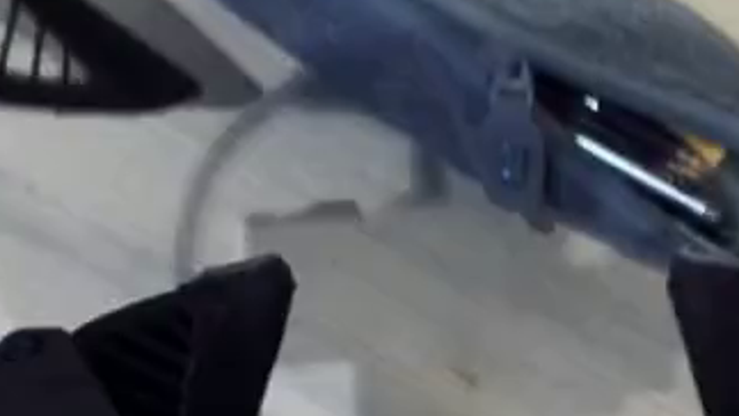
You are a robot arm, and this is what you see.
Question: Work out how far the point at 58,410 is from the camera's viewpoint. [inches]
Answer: 5.3 inches

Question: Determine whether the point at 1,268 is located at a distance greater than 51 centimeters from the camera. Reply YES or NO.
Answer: NO

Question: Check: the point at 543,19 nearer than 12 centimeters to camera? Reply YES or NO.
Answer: NO

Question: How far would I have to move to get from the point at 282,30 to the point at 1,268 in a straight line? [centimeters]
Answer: 14.4 centimeters

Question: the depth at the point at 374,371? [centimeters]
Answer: 33.4 centimeters

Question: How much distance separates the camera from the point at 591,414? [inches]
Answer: 13.1 inches

